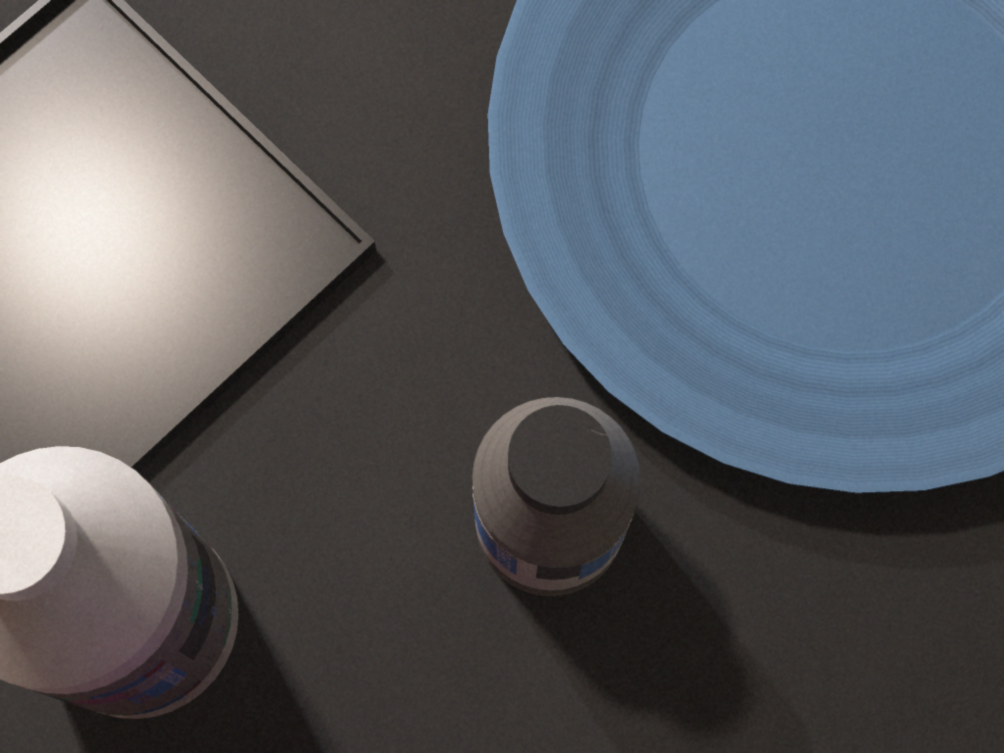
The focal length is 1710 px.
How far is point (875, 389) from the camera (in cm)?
59.7
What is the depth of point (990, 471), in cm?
57.6
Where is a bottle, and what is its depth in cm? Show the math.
Position in the image: (554, 494)
Endpoints: (474, 496), (638, 496)
Size in the image = 638 - 474 = 164 px
Physical size ≈ 5.0 cm
Distance = focal length × physical size / size in the image = 1710 × 5.0 / 164 = 52.1 cm
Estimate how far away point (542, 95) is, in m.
0.618
